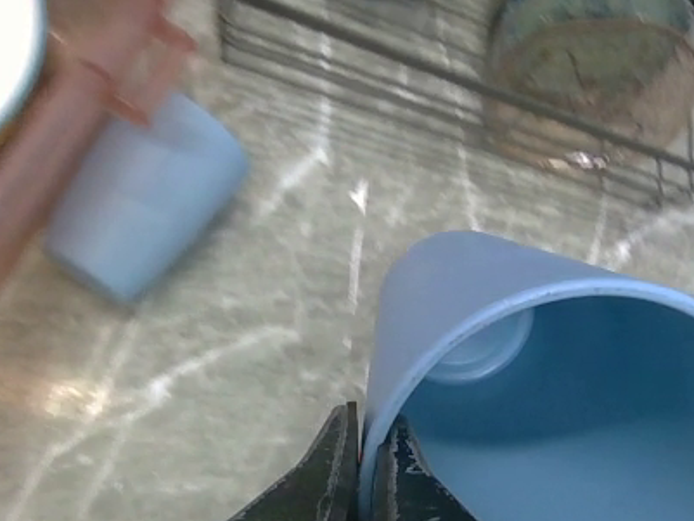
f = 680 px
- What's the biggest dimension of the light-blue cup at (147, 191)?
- around 11.0 centimeters
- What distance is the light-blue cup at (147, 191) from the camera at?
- around 34.9 centimeters
